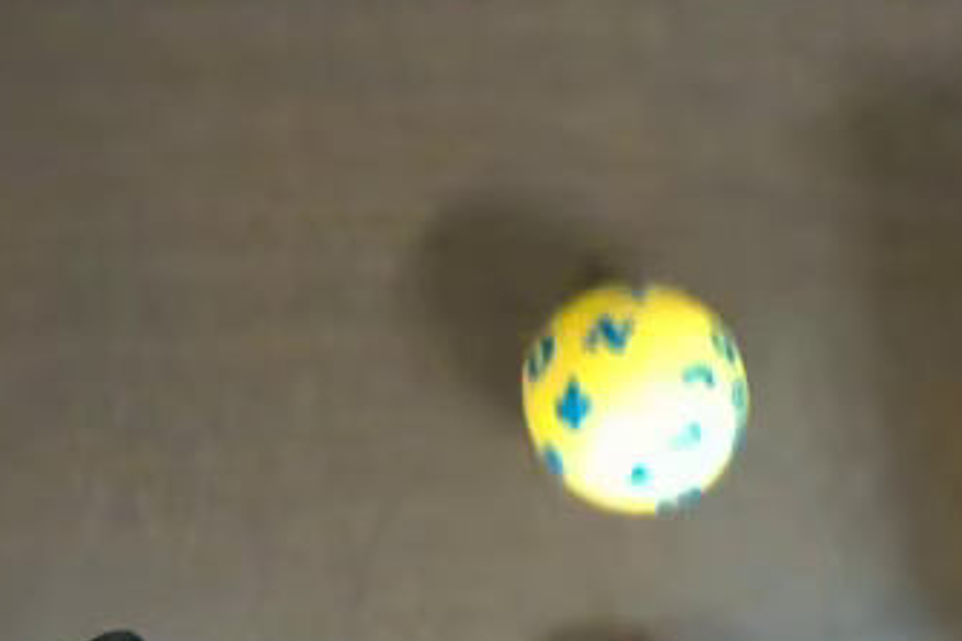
**Question:** Would you mind estimating how wide the yellow ball is in cm? Just the number.
**Answer:** 6.4

